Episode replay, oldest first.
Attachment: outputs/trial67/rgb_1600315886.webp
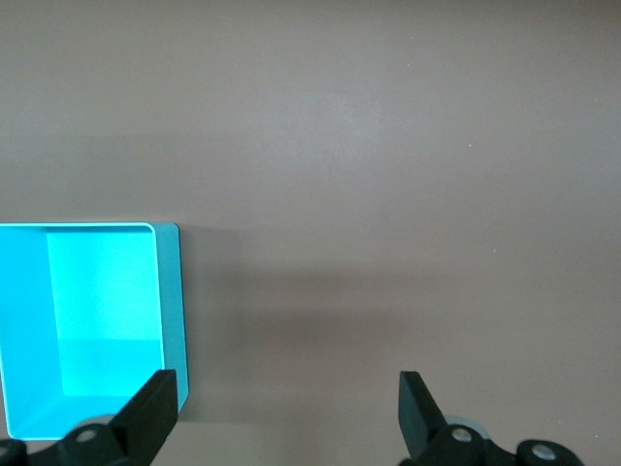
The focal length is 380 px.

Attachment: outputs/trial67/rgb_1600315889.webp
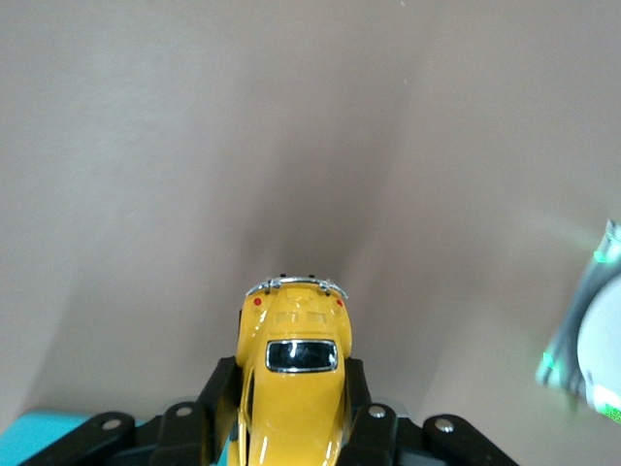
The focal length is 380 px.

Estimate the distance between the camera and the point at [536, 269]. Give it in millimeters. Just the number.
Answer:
369
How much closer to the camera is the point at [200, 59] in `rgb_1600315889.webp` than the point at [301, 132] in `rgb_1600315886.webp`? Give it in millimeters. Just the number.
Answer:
319
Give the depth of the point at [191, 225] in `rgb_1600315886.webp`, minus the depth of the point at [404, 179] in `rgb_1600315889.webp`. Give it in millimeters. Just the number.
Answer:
289
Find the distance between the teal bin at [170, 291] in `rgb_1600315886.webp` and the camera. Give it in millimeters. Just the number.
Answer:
562
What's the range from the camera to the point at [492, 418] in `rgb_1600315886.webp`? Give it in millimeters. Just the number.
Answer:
633
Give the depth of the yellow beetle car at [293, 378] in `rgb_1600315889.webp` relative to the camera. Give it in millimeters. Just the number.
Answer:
129
